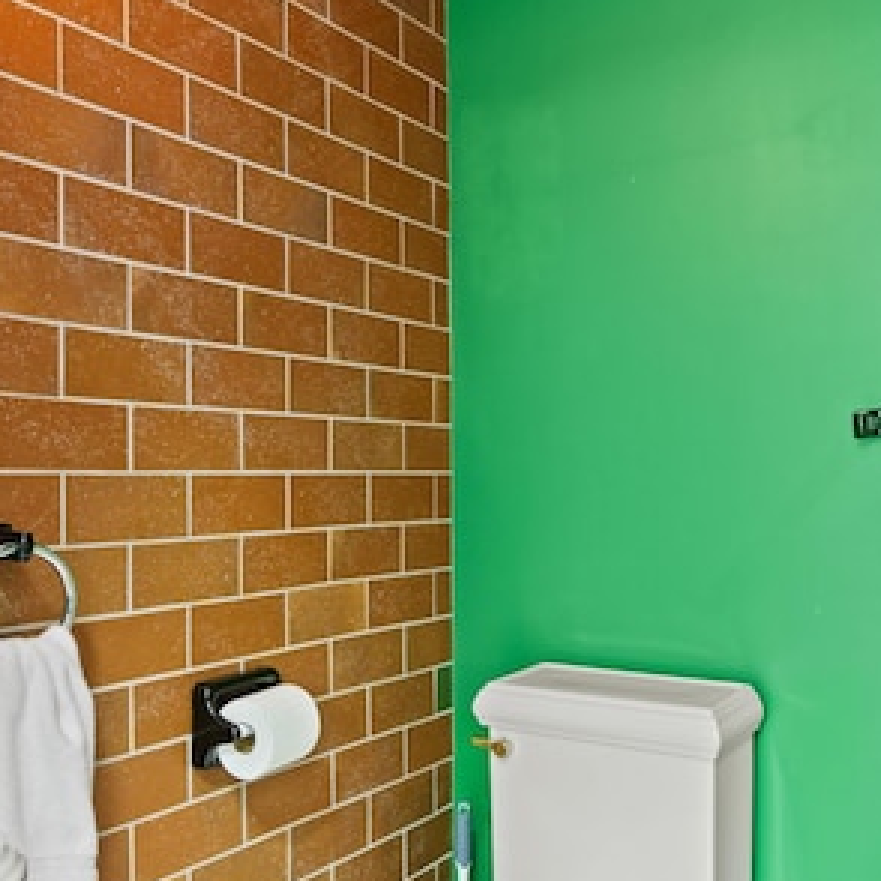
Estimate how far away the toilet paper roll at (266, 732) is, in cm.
158.7
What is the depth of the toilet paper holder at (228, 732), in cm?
157.1
